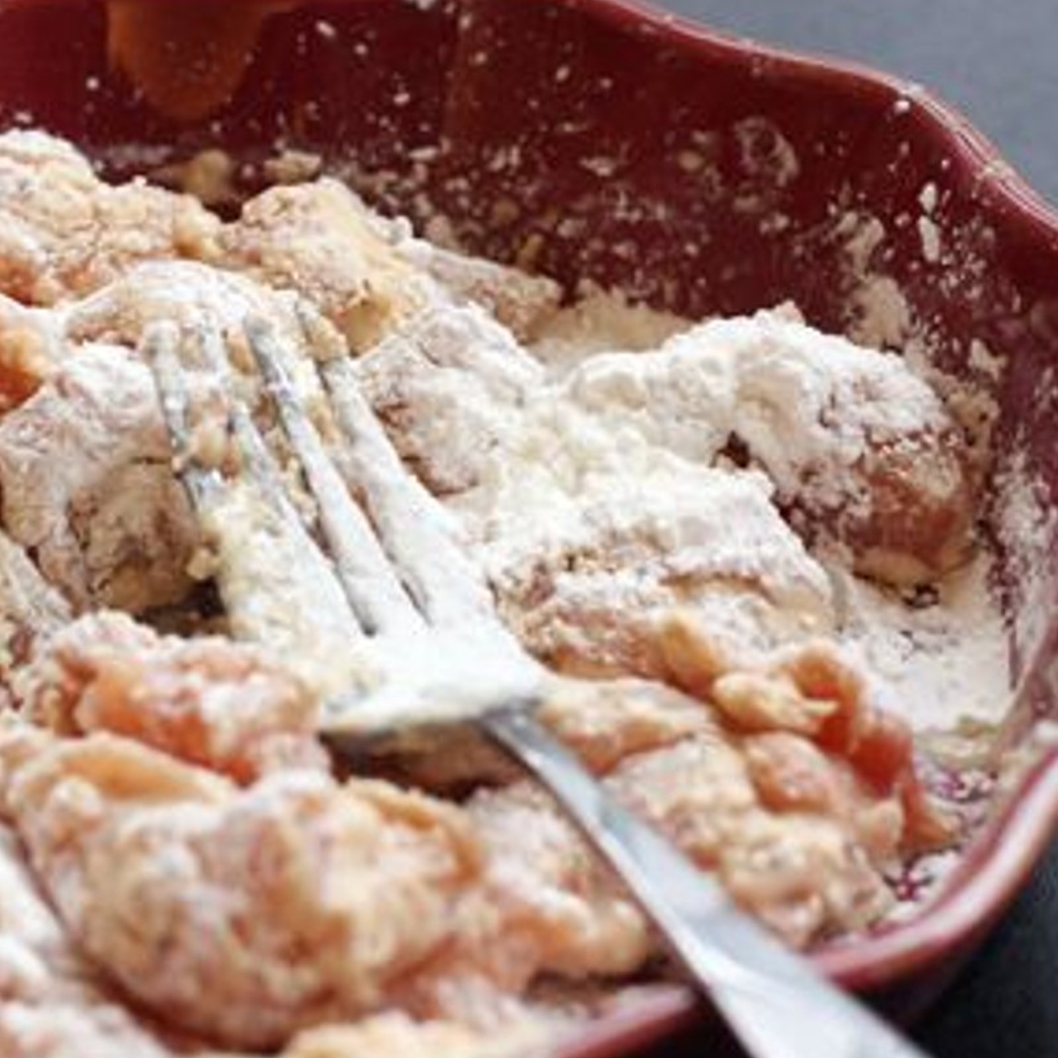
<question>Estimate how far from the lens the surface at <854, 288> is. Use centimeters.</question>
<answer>50.5 centimetres</answer>
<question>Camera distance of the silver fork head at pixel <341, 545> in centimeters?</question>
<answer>45.3 centimetres</answer>
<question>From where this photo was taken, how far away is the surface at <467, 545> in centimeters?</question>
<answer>46.3 centimetres</answer>
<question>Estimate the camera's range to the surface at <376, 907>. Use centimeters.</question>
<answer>39.2 centimetres</answer>
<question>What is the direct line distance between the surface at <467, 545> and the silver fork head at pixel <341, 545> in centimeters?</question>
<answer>1.8 centimetres</answer>
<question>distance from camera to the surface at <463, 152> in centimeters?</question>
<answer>53.6 centimetres</answer>
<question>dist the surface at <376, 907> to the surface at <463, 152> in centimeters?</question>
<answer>16.9 centimetres</answer>
